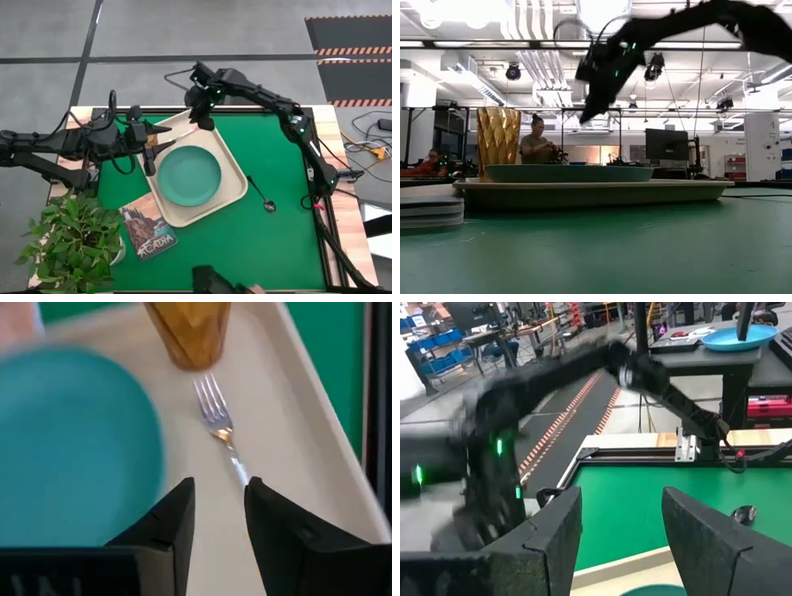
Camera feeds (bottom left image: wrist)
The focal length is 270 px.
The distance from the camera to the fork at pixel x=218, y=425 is 0.27 meters.
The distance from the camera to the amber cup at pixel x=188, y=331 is 0.24 meters.
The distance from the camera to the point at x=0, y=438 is 0.27 meters.
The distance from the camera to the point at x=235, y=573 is 0.23 meters.
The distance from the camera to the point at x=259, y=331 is 0.28 meters.
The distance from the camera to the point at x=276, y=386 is 0.27 meters.
